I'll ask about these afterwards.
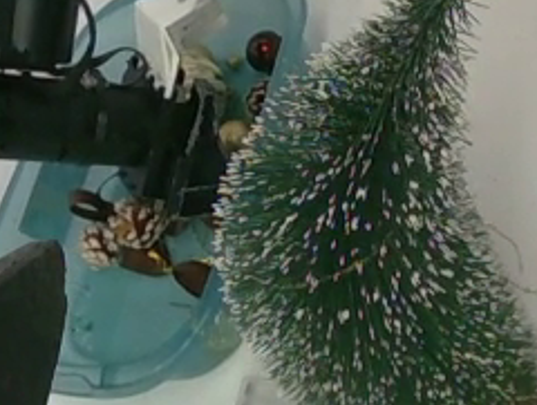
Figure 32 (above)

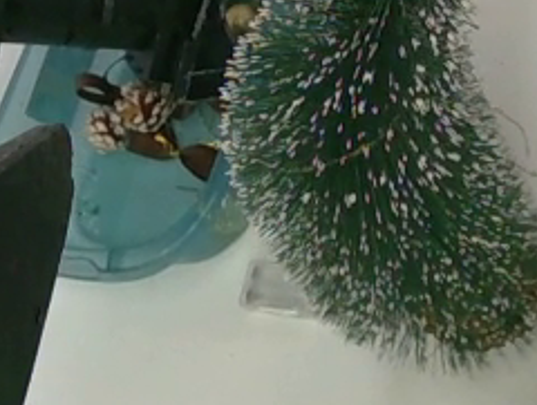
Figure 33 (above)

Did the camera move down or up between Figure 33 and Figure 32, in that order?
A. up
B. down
A. up
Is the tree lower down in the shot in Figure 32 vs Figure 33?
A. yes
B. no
A. yes
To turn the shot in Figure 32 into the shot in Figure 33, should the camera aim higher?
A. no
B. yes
A. no
